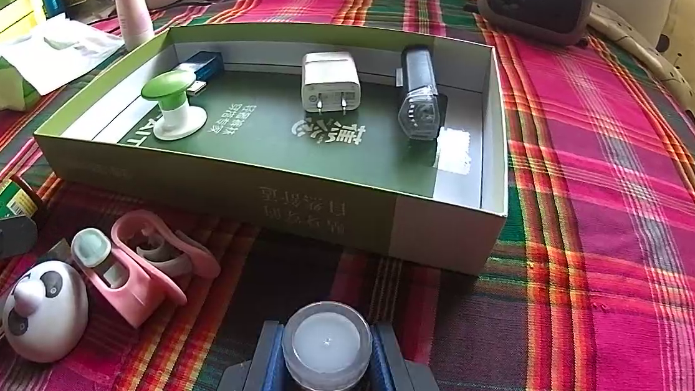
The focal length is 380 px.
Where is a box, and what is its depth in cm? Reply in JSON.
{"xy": [358, 159], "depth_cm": 18.7}
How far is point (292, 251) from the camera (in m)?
0.156
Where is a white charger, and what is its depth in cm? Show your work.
Location: (330, 81)
Edge pixels: (302, 82), (359, 82)
Apparent size = 359 - 302 = 57 px
True size ~ 3.1 cm
Distance = focal length * true size / apparent size = 380 * 3.1 / 57 = 20.7 cm
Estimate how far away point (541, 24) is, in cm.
28.5
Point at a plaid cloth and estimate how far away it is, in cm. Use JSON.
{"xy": [624, 308], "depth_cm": 12.5}
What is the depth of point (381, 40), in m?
0.220
